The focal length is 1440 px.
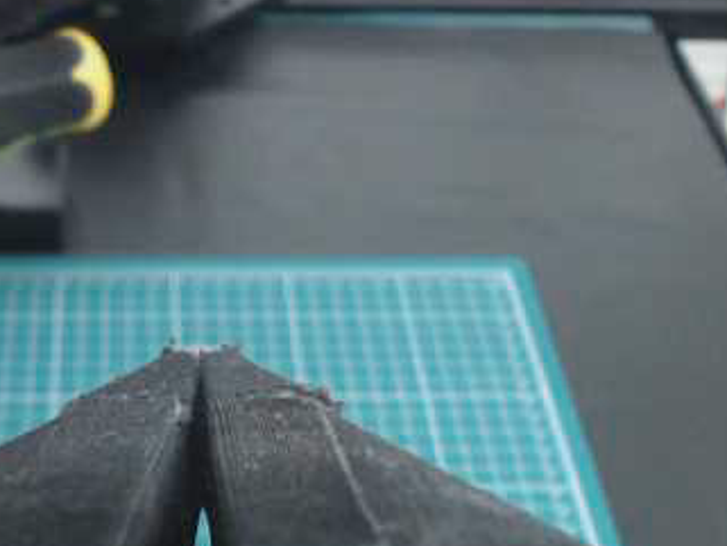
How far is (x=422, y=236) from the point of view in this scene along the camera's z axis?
2.149 ft

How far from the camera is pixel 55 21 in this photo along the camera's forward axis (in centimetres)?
73.0

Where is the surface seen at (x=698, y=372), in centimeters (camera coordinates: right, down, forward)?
(13.7, 4.1, 60.5)

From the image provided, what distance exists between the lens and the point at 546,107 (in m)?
0.750

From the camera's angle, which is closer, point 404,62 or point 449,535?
point 449,535

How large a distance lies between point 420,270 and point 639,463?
0.131 m

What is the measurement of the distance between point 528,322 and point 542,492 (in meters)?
0.097

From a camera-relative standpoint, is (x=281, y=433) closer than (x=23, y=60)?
Yes

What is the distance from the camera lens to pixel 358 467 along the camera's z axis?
108 millimetres

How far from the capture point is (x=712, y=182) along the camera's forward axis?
71.4 centimetres

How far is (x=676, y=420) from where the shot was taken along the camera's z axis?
0.582 metres

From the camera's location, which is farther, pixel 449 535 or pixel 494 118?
pixel 494 118

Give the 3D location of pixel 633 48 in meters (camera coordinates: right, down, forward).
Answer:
(0.146, -0.122, 0.805)

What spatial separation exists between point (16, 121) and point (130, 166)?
0.923 ft

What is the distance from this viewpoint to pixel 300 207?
662mm

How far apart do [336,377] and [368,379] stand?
1.3cm

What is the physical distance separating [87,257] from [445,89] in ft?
0.751

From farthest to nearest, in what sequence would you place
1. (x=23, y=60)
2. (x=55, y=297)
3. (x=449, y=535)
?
(x=55, y=297) > (x=23, y=60) > (x=449, y=535)

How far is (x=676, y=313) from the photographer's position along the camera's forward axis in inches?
24.93

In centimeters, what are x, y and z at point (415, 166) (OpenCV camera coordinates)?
(2.5, -5.1, 69.6)

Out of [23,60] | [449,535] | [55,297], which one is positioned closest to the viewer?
[449,535]

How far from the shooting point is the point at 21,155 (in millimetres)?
631

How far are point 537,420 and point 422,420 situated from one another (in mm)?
46
